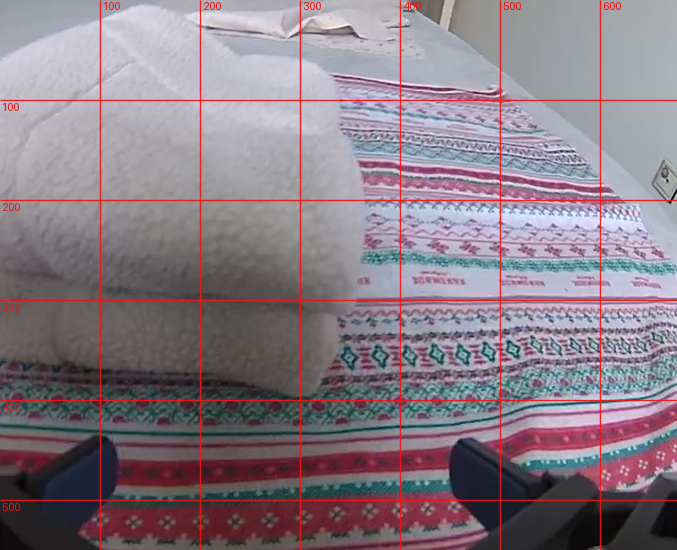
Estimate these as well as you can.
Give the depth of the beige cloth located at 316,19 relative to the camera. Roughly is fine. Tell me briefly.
Depth: 858 millimetres.
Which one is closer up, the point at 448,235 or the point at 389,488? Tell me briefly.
It looks like the point at 389,488 is nearer.
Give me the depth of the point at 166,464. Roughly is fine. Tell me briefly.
Estimated at 226 millimetres.
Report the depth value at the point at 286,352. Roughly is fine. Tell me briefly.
It's 250 millimetres away.
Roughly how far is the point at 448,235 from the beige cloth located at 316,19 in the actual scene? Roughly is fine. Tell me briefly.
Looks like 627 millimetres.
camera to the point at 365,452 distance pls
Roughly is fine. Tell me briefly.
254 millimetres, roughly.
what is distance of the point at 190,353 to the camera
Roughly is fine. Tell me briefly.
Roughly 245 millimetres.
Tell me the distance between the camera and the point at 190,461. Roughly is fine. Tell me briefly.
Maybe 231 millimetres.
